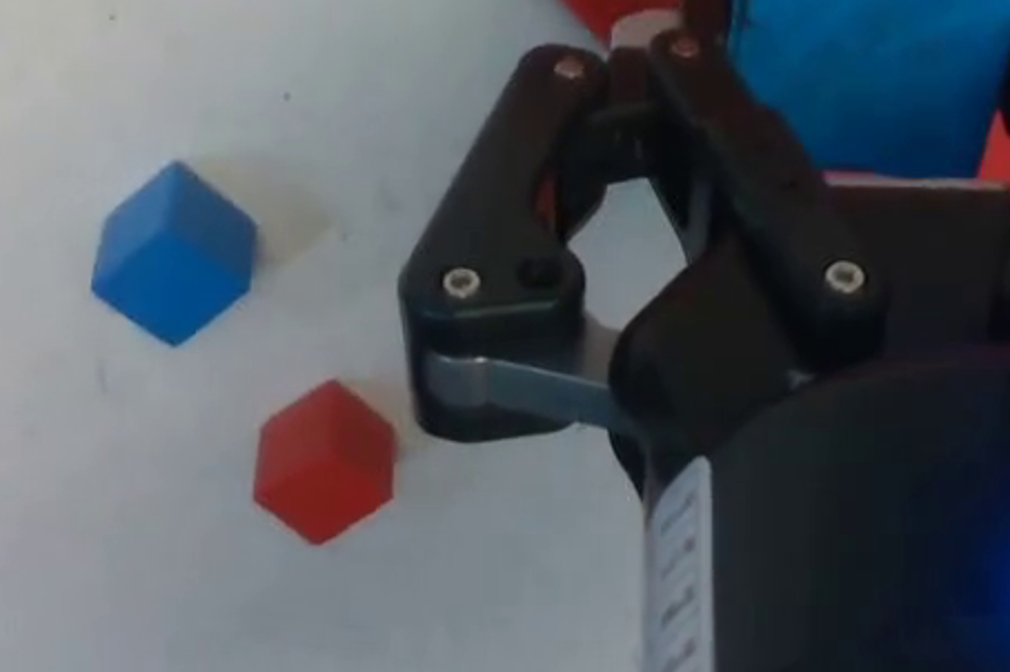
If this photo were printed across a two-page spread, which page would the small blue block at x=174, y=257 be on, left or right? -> left
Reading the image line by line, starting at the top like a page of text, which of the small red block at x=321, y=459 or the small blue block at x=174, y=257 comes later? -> the small red block
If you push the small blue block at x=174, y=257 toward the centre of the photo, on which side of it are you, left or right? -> left
